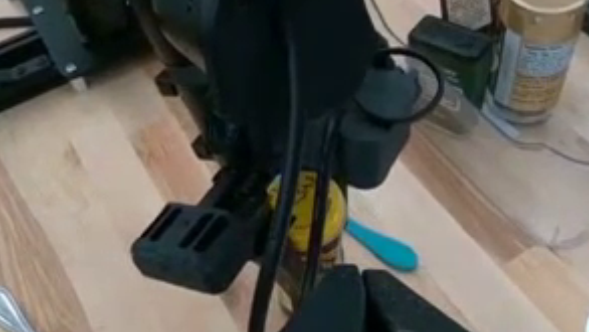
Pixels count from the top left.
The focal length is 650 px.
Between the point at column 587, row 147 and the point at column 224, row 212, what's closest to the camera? The point at column 224, row 212
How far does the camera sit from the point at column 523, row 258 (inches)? Roughly 17.8 inches
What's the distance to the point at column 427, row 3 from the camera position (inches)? Roughly 25.1 inches
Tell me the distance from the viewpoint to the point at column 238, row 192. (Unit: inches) Roughly 12.4 inches
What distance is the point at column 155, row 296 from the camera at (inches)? Roughly 18.2 inches
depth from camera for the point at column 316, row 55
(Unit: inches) Roughly 8.8 inches
